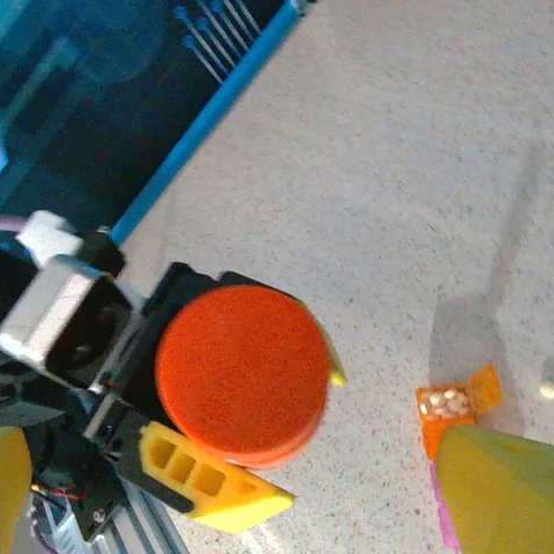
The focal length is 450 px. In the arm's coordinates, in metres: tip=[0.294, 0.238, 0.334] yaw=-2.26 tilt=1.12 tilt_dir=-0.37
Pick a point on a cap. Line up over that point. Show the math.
Cap: at (241, 375)
Spot straight below the gripper: (481, 530)
Error right in the picture ≈ -0.012 m
Error up in the picture ≈ 0.026 m
Picture right, in the arm's axes = (cos(yaw), sin(yaw)) = (cos(-2.26), sin(-2.26)) = (-0.636, -0.772)
Picture up, in the arm's axes = (-sin(yaw), cos(yaw)) = (0.772, -0.636)
Move = error right · picture right + error up · picture up = -0.012 · (-0.636, -0.772) + 0.026 · (0.772, -0.636) = (0.028, -0.007) m
Goal = tip + move = (0.294, 0.238) + (0.028, -0.007) = (0.322, 0.231) m
Distance to move = √(0.028² + (-0.007)²) = 0.029 m
Lined up before the move (within 0.02 m)? 0.029 ≥ 0.02, so no
